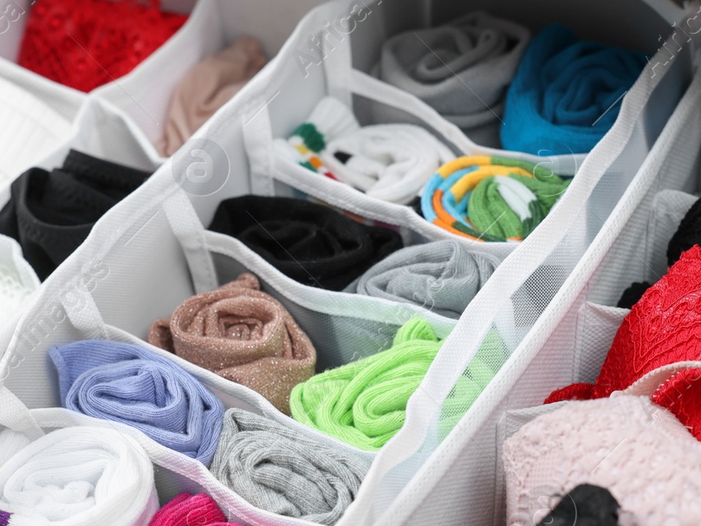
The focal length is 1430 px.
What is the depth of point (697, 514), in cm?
47.3
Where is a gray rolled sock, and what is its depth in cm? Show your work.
Position in the image: (286, 468)
Opposite edges: (219, 443), (353, 495)
Apparent span = sqrt((353 - 219)^2 + (495 - 443)^2) = 144 px
Physical span: about 5.8 cm
Distance = focal length * physical span / apparent span = 1430 * 5.8 / 144 = 57.6 cm
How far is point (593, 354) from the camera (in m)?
0.613
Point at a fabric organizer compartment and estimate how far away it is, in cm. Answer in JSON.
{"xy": [476, 364], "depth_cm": 57.5}
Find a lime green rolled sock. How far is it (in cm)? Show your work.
Position in the image: (367, 391)
Opposite edges: (311, 426), (440, 340)
Apparent span = sqrt((440 - 311)^2 + (426 - 340)^2) = 155 px
Physical span: about 6.6 cm
Distance = focal length * physical span / apparent span = 1430 * 6.6 / 155 = 60.9 cm
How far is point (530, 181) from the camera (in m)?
0.686
